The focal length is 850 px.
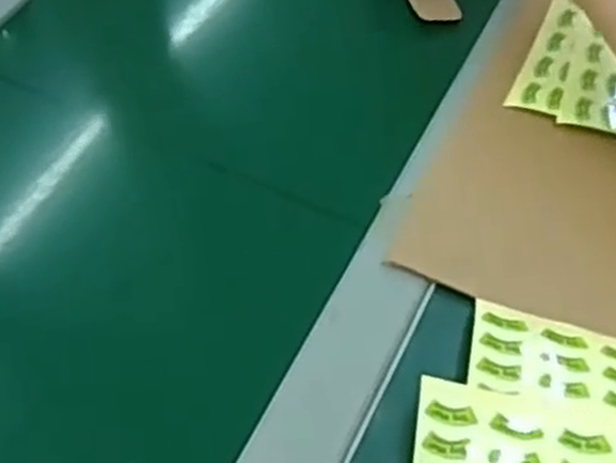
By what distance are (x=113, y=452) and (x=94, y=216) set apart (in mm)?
374

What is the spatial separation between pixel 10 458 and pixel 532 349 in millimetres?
999

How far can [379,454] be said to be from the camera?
0.39m

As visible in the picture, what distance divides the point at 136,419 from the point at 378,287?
92.9 cm

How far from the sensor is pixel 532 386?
400mm

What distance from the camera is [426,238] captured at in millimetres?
466

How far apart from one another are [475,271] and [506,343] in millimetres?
57

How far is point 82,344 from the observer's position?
1.24 metres

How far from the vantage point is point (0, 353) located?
1.21 meters

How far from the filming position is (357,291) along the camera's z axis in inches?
17.35

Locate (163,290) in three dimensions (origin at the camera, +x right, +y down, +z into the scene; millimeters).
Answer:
(-212, 85, 1219)

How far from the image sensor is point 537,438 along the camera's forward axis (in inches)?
14.97

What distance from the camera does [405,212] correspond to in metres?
0.47

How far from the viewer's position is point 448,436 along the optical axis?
382 mm

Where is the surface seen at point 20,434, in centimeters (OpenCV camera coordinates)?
(-42.8, 30.2, 122.6)

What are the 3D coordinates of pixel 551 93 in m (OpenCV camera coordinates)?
(0.140, -0.082, 0.526)
